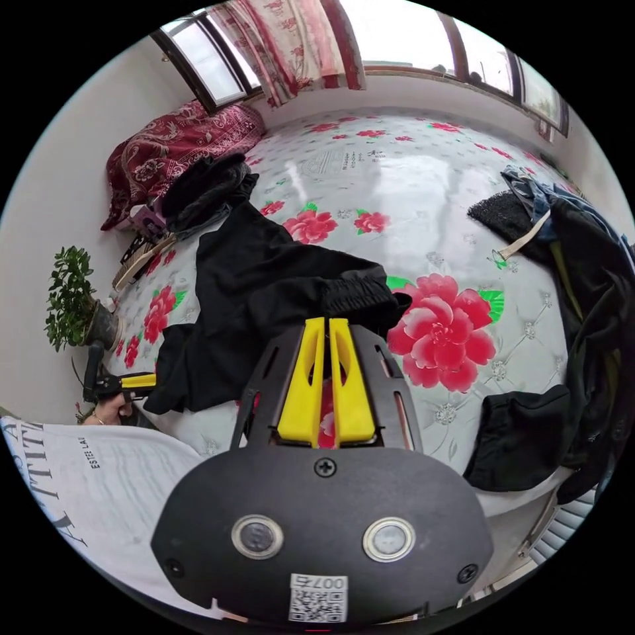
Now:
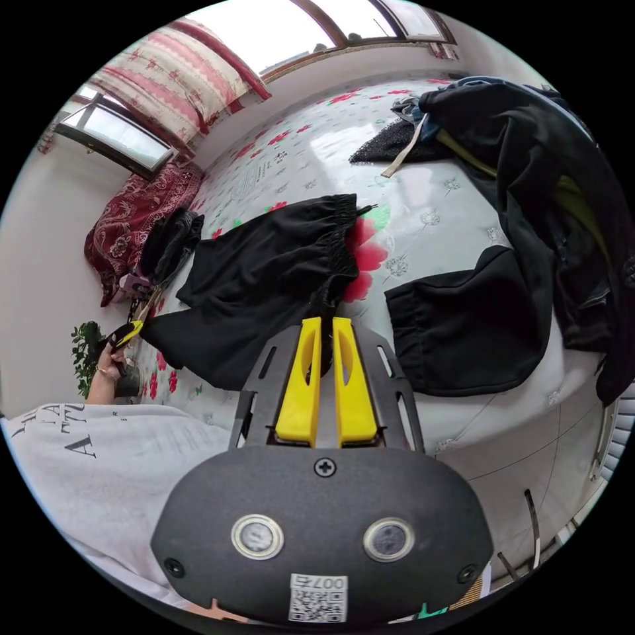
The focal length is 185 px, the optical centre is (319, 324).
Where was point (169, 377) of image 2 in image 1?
[156, 356]
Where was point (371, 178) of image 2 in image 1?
[489, 250]
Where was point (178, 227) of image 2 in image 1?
[229, 177]
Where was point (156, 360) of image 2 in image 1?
[144, 323]
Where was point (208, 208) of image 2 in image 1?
[265, 169]
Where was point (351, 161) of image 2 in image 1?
[469, 213]
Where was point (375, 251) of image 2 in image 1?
[486, 344]
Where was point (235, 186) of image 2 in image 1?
[309, 160]
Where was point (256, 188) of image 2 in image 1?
[342, 177]
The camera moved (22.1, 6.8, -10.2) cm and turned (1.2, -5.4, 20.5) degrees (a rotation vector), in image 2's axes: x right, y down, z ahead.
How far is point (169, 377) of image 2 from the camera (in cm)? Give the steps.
Same point in image 1: (156, 356)
Lens distortion: too large to triangulate
Estimated depth ≈ 62.2 cm
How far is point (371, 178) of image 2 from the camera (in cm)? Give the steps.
Same point in image 1: (489, 250)
Lens distortion: too large to triangulate
Estimated depth ≈ 39.0 cm
